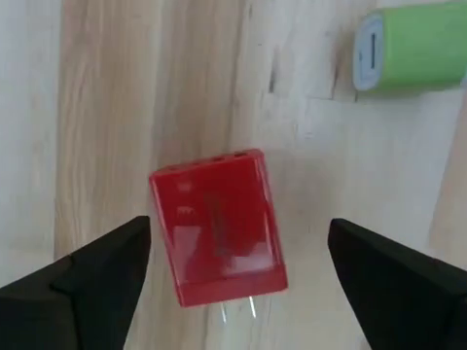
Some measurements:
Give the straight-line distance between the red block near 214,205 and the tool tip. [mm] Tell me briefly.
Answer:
Distance is 13 millimeters.
